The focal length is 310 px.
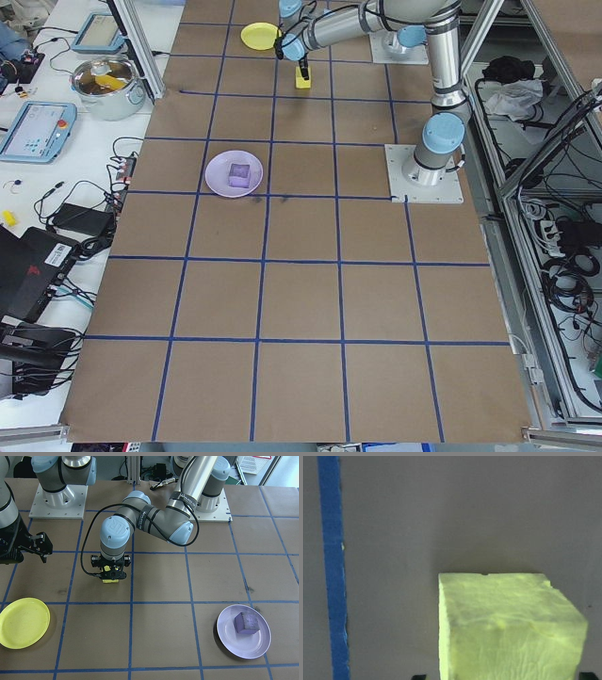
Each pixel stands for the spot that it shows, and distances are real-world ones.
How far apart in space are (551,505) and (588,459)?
0.030 m

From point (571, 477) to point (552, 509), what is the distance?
1.9cm

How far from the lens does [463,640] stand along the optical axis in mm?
123

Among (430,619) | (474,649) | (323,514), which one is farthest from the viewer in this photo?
(430,619)

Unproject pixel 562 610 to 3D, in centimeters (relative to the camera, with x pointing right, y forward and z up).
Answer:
(5.0, 13.7, -1.9)

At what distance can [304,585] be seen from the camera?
0.178m

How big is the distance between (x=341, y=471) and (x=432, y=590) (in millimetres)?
78

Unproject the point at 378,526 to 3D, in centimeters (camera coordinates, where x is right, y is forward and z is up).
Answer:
(-3.9, 16.9, 2.2)

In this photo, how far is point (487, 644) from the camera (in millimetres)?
125

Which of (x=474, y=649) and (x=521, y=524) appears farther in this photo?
(x=521, y=524)

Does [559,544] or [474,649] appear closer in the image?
[474,649]

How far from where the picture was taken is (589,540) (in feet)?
0.581

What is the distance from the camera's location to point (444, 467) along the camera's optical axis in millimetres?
160

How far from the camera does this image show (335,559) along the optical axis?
173 mm

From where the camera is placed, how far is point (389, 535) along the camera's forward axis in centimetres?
17.1

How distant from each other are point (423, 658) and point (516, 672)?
83 millimetres

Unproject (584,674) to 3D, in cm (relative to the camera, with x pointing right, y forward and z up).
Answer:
(6.1, 14.0, -5.0)

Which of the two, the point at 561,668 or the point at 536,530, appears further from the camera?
the point at 536,530

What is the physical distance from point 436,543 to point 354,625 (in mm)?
70

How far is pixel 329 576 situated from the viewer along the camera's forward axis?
176mm

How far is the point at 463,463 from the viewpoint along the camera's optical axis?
160 millimetres

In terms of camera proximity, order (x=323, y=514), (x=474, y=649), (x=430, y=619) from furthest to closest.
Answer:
(x=430, y=619) > (x=323, y=514) > (x=474, y=649)
